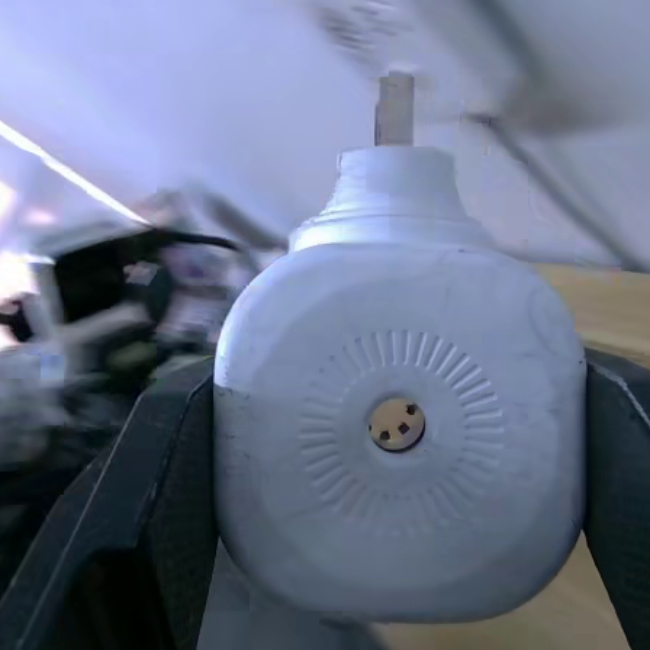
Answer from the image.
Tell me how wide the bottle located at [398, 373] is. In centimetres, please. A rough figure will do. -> 5 centimetres.
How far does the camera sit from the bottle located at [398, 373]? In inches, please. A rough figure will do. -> 3 inches.
